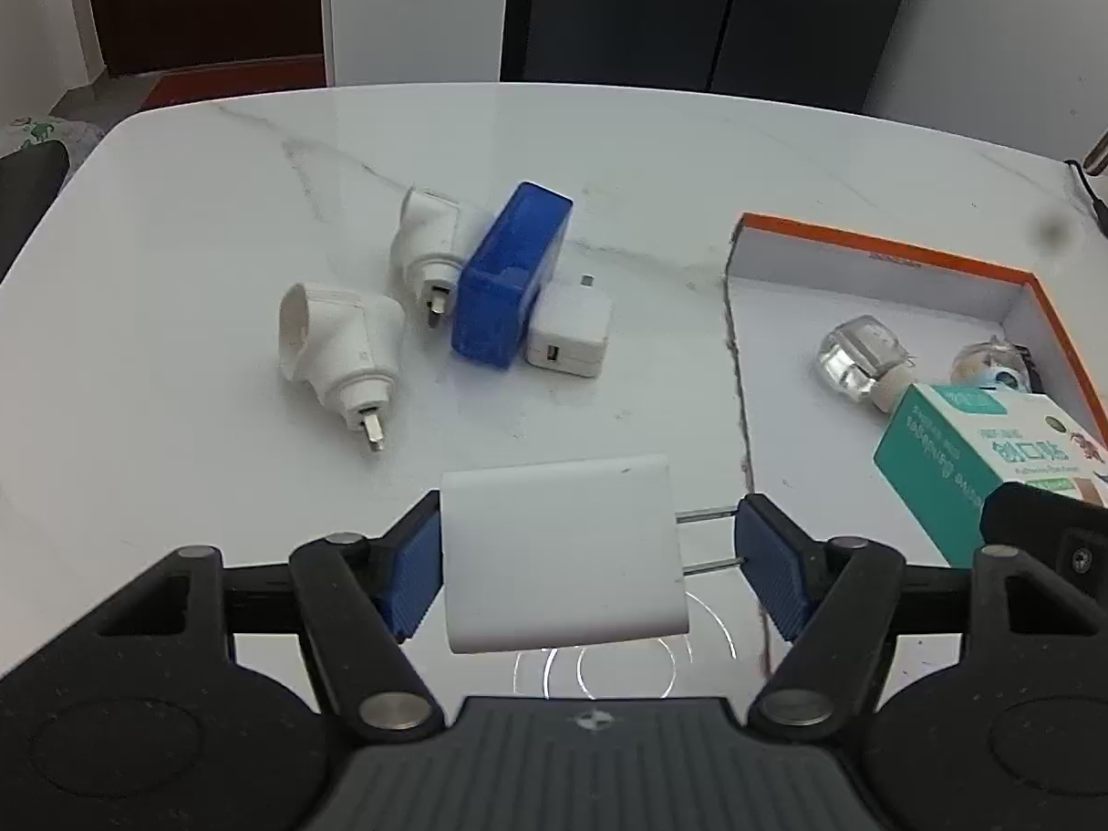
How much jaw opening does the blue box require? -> The width across the blue box works out to 37 mm.
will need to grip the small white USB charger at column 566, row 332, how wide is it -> Edge to edge, the small white USB charger at column 566, row 332 spans 40 mm.
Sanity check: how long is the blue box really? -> Based on the photo, the length of the blue box is estimated at 101 mm.
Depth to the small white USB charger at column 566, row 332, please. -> The range from the camera to the small white USB charger at column 566, row 332 is 338 mm.
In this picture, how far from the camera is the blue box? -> In this image, the depth of the blue box is roughly 316 mm.
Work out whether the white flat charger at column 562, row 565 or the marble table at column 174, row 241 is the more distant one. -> Of the white flat charger at column 562, row 565 and the marble table, the more remote from the camera is the marble table.
